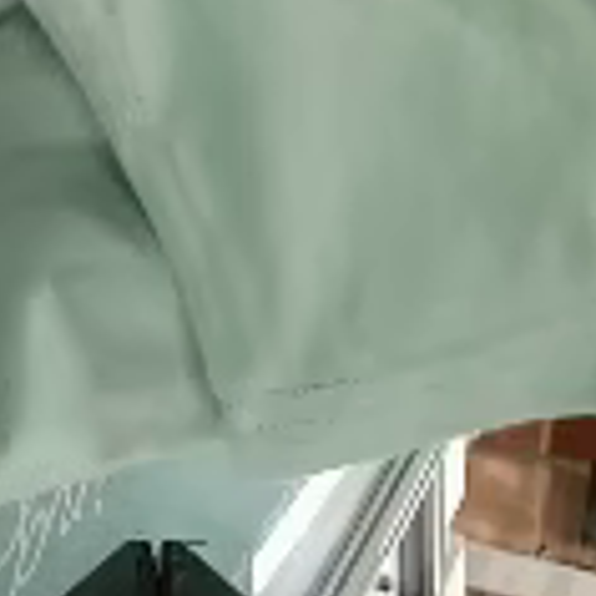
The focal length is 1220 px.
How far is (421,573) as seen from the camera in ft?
2.129

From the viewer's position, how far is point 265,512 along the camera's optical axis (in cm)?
43.8

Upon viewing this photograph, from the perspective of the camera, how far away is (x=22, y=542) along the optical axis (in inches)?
11.35

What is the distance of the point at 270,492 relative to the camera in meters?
0.441

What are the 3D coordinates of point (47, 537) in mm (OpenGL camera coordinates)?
(-63, -60, -298)

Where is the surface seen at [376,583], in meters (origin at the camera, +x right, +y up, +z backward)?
(0.036, -0.129, -0.546)

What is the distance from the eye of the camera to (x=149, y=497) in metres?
0.348

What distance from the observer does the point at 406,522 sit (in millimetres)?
578

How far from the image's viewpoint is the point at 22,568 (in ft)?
0.951

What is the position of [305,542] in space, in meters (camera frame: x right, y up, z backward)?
(0.003, -0.099, -0.486)

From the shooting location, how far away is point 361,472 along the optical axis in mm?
539

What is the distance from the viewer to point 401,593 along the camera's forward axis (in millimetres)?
625
